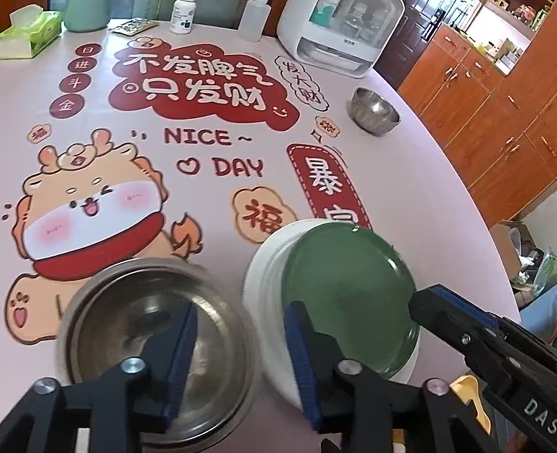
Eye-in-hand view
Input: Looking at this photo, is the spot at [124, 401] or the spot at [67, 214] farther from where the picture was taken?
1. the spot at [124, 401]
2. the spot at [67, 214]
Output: 2
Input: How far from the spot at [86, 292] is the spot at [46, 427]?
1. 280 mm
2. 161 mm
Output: 2
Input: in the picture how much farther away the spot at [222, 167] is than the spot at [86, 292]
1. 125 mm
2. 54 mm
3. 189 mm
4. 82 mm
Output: 3
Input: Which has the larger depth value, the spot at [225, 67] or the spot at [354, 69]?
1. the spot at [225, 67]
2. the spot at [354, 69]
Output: 2
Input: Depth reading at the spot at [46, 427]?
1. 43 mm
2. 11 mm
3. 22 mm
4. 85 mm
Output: 1
